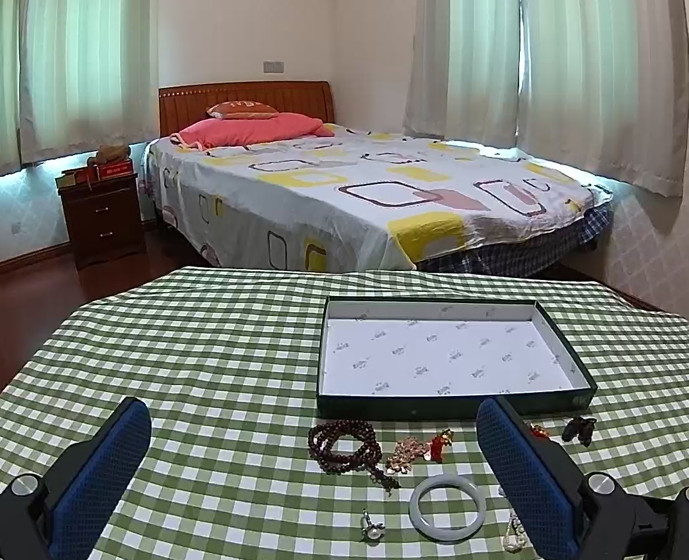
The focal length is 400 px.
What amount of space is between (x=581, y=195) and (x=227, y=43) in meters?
2.41

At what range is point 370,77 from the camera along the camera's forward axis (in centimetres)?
260.7

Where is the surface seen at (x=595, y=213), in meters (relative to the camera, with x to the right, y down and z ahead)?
(1.097, -0.292, 1.453)

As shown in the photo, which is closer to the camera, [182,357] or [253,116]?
[182,357]

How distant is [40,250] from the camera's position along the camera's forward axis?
1965 mm

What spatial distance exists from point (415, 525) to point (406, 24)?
2721 mm

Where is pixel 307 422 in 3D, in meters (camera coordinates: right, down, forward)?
(-0.038, 0.150, 0.396)

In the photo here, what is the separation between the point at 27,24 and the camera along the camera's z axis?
1307mm

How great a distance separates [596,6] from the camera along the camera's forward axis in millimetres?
1185

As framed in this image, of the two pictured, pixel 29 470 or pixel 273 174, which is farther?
pixel 273 174

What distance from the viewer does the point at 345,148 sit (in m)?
1.85

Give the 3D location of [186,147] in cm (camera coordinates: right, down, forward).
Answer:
(-87.7, -75.2, 200.9)

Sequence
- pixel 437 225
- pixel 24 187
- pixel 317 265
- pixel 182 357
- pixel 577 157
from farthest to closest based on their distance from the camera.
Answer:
1. pixel 24 187
2. pixel 577 157
3. pixel 317 265
4. pixel 437 225
5. pixel 182 357

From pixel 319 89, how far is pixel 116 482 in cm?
321.2

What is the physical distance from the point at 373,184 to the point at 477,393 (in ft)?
2.56

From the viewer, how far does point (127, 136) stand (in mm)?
2058

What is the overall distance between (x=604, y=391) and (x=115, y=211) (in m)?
2.28

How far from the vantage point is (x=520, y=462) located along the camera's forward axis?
0.08 metres

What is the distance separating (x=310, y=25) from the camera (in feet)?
8.71

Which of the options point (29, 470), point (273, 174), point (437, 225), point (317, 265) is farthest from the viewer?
point (273, 174)

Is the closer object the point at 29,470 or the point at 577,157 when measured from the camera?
the point at 29,470

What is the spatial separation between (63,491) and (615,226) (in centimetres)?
207.6

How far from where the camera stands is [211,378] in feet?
1.48
